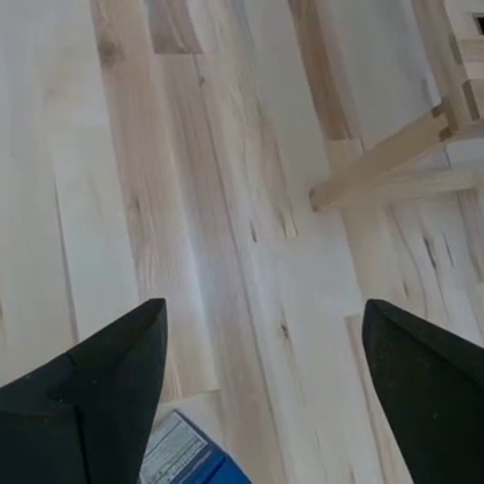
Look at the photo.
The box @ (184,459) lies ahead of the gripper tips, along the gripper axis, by 6.0cm.
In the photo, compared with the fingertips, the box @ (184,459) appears lower.
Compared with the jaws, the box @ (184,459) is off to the left.
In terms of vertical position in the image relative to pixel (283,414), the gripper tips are further up.
